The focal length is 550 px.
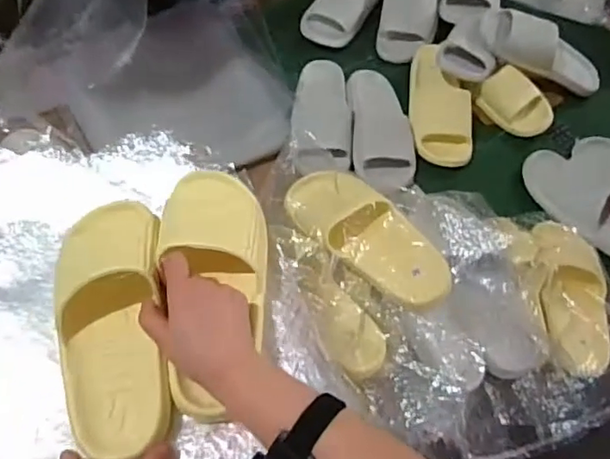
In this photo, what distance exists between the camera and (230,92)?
3.636 feet

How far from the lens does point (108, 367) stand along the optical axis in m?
0.517

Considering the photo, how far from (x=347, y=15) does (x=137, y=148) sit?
2.193ft

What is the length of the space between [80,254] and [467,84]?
814 millimetres

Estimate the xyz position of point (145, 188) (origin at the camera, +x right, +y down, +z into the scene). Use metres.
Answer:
(-0.188, -0.048, 0.643)

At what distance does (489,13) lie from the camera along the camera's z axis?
1.085 m

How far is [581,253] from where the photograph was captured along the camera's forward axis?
0.893 metres

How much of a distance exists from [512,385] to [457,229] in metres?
0.244

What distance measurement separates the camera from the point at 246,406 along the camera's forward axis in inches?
18.41

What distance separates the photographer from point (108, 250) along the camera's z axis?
22.36 inches

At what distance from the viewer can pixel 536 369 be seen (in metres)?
0.753

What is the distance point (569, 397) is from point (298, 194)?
1.547 ft

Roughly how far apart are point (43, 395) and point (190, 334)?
169mm

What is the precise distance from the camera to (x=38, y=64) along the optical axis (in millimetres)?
1061

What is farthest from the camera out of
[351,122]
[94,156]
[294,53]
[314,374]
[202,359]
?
[294,53]

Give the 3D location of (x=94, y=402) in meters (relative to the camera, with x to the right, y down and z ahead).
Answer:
(-0.191, 0.157, 0.494)

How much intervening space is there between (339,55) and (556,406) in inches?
29.93

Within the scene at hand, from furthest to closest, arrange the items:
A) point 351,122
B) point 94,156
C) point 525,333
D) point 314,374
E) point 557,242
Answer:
point 351,122 → point 557,242 → point 525,333 → point 94,156 → point 314,374

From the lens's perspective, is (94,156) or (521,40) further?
(521,40)

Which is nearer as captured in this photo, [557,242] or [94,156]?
[94,156]

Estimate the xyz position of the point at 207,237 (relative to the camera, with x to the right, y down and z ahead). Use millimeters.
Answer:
(-99, 8, 552)

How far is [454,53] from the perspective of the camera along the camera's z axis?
41.08 inches

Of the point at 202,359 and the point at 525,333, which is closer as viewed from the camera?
the point at 202,359
